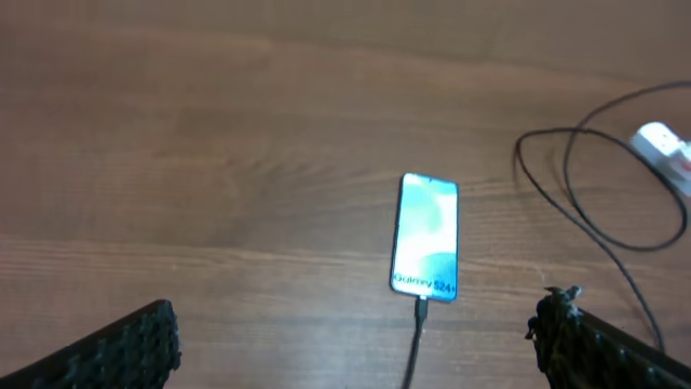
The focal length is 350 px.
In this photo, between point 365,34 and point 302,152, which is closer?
point 302,152

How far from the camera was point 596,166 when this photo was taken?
528 mm

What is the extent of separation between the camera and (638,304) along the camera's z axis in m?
0.42

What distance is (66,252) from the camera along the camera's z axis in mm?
364

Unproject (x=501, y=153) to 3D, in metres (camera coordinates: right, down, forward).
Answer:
(0.229, -0.061, 0.516)

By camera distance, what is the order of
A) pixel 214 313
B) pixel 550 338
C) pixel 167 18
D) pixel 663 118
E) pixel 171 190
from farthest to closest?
1. pixel 663 118
2. pixel 167 18
3. pixel 171 190
4. pixel 214 313
5. pixel 550 338

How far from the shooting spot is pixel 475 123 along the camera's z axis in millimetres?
540

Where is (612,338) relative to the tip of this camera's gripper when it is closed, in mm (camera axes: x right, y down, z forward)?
(57, -3, -22)

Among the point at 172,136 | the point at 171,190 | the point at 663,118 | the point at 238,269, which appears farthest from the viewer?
the point at 663,118

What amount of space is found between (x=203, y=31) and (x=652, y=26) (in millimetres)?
738

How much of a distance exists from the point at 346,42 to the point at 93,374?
60.5cm

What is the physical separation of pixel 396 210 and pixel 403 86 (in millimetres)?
227

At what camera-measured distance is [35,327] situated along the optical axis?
32.6 cm

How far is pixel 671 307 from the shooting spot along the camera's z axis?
42.5 centimetres

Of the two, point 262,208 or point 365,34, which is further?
point 365,34

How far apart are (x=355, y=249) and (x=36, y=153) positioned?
1.308 feet

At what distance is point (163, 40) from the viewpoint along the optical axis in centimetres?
54.3

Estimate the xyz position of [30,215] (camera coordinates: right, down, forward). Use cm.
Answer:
(-34.3, 2.2, 37.8)

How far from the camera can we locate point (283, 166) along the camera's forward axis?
45.3 cm

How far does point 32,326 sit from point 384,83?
0.52 metres

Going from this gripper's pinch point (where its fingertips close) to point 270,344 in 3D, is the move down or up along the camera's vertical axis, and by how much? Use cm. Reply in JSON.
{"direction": "down", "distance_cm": 11.3}

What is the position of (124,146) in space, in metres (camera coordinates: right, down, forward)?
(-0.278, -0.062, 0.438)

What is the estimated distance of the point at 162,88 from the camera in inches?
19.46

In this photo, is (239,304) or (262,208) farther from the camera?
(262,208)

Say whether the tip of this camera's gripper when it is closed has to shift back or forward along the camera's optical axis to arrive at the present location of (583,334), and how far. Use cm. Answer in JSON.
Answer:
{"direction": "back", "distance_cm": 1.7}

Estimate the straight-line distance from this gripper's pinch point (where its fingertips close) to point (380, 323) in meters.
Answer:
0.29

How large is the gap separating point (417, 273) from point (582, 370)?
323 mm
